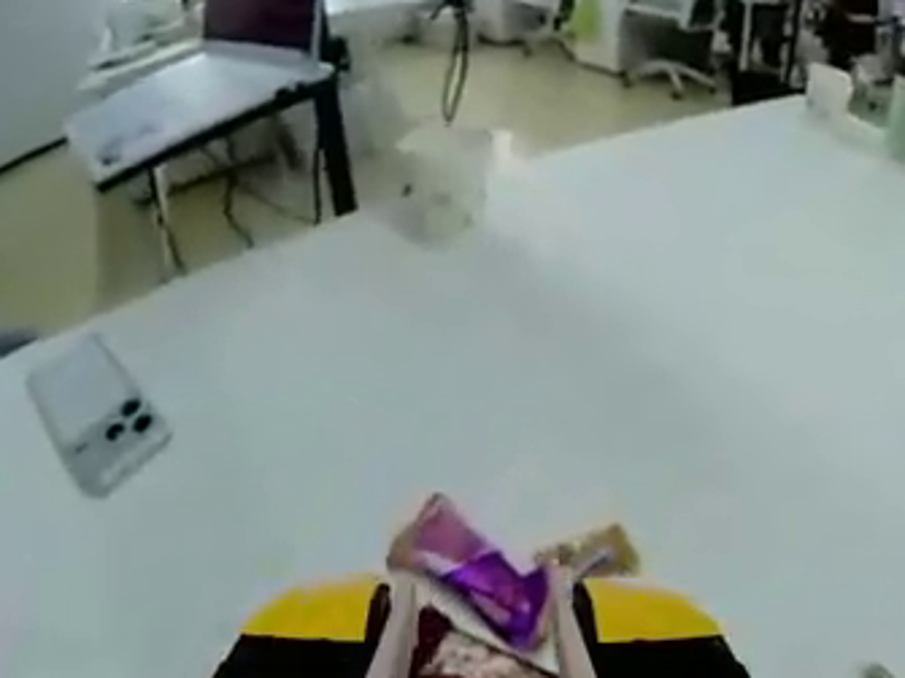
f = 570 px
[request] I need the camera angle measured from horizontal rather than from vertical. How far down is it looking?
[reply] About 41 deg
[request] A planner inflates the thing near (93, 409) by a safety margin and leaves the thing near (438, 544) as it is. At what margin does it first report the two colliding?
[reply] About 0.152 m
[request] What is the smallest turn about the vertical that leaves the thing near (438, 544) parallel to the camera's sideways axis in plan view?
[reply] About 46 deg
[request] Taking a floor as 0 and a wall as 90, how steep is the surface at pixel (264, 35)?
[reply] About 76 deg
